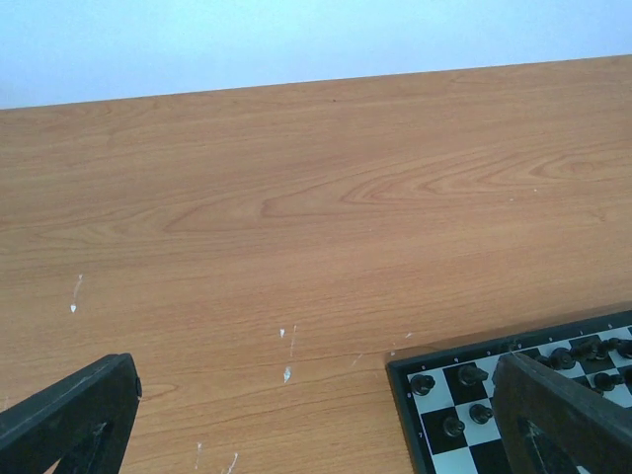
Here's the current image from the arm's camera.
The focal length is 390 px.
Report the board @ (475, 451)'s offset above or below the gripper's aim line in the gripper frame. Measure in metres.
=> down 0.219 m
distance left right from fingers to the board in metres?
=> right 0.132 m
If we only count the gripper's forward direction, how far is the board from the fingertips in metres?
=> approx. 0.140 m
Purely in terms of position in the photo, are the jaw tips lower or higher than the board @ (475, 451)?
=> higher
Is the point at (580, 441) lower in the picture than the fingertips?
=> yes
